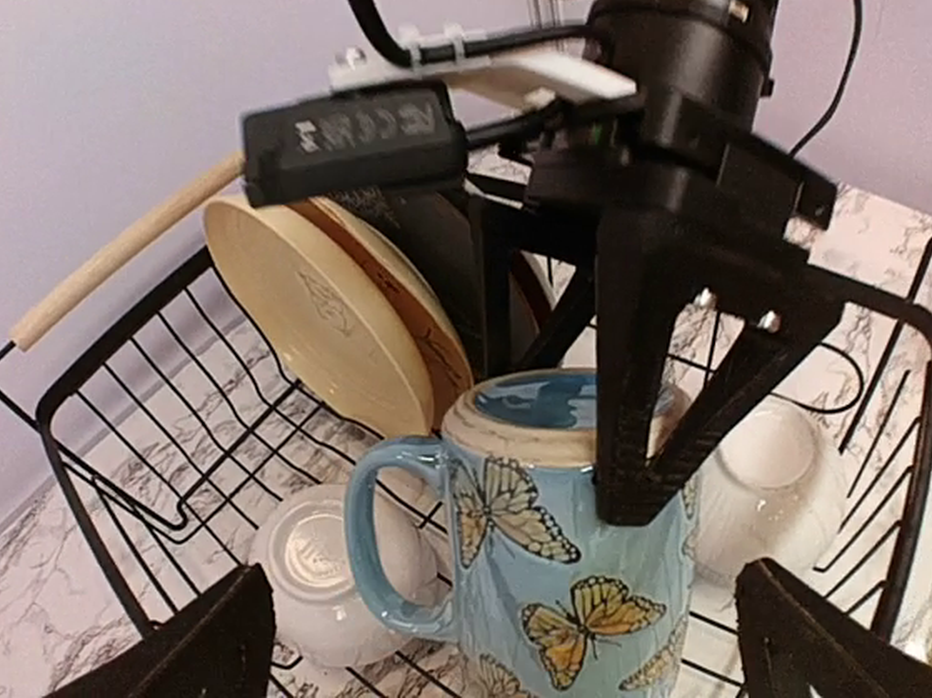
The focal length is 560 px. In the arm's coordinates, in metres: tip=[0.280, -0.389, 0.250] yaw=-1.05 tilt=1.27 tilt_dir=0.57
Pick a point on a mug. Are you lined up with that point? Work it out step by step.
Mug: pixel (567, 605)
Going straight down, the gripper lands at: (542, 679)
Error right in the image ≈ 0.010 m
Error up in the image ≈ 0.017 m
Image right, in the arm's axes = (cos(yaw), sin(yaw)) = (cos(-1.05), sin(-1.05)) = (0.498, -0.867)
Image up, in the arm's axes = (-sin(yaw), cos(yaw)) = (0.867, 0.498)
Move = error right * image right + error up * image up = 0.010 * (0.498, -0.867) + 0.017 * (0.867, 0.498) = (0.020, 0.000) m
Goal = tip + move = (0.280, -0.389) + (0.020, 0.000) = (0.300, -0.389) m
Distance to move = sqrt(0.020^2 + 0.000^2) = 0.02000 m
Lined up (within 0.02 m)? 0.02000 >= 0.02, so no
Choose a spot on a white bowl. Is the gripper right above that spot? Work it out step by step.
White bowl: pixel (300, 552)
Going straight down, the gripper lands at: (542, 679)
Error right in the image ≈ -0.129 m
Error up in the image ≈ 0.080 m
Image right, in the arm's axes = (cos(yaw), sin(yaw)) = (cos(-1.05), sin(-1.05)) = (0.498, -0.867)
Image up, in the arm's axes = (-sin(yaw), cos(yaw)) = (0.867, 0.498)
Move = error right * image right + error up * image up = -0.129 * (0.498, -0.867) + 0.080 * (0.867, 0.498) = (0.005, 0.152) m
Goal = tip + move = (0.280, -0.389) + (0.005, 0.152) = (0.285, -0.237) m
Distance to move = sqrt(0.005^2 + 0.152^2) = 0.152 m
Lined up (within 0.02 m)? 0.152 >= 0.02, so no
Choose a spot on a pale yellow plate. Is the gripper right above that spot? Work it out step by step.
Pale yellow plate: pixel (364, 244)
Going straight down, the gripper lands at: (542, 679)
Error right in the image ≈ -0.072 m
Error up in the image ≈ 0.186 m
Image right, in the arm's axes = (cos(yaw), sin(yaw)) = (cos(-1.05), sin(-1.05)) = (0.498, -0.867)
Image up, in the arm's axes = (-sin(yaw), cos(yaw)) = (0.867, 0.498)
Move = error right * image right + error up * image up = -0.072 * (0.498, -0.867) + 0.186 * (0.867, 0.498) = (0.125, 0.155) m
Goal = tip + move = (0.280, -0.389) + (0.125, 0.155) = (0.405, -0.234) m
Distance to move = sqrt(0.125^2 + 0.155^2) = 0.199 m
Lined up (within 0.02 m)? 0.199 >= 0.02, so no
